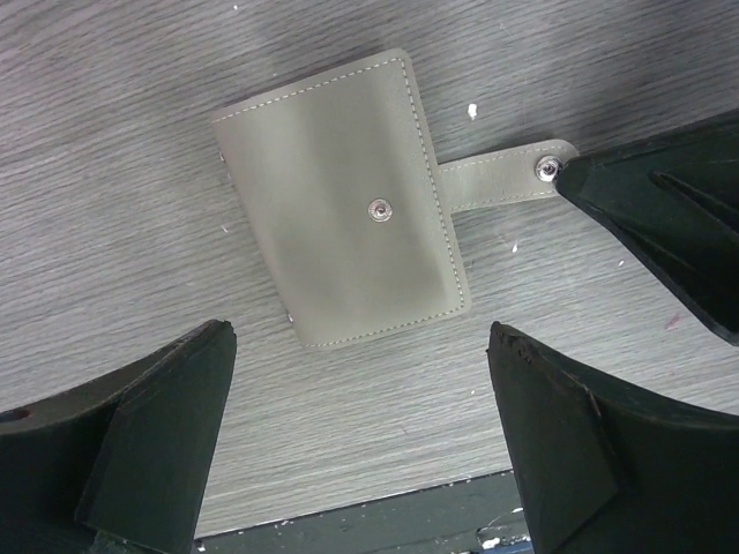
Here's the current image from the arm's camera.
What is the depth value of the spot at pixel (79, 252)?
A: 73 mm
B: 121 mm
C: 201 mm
C
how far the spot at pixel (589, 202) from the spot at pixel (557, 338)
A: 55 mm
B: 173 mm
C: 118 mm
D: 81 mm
D
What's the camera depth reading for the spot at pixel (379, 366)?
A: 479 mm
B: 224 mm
B
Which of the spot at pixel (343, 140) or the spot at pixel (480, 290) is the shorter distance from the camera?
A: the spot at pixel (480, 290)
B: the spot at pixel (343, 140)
B
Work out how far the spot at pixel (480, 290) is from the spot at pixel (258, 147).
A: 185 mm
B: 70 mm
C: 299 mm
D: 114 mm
D
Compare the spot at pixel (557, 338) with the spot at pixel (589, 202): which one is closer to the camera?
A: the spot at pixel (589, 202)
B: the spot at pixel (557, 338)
A
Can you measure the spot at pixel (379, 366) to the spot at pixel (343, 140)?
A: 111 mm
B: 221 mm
A
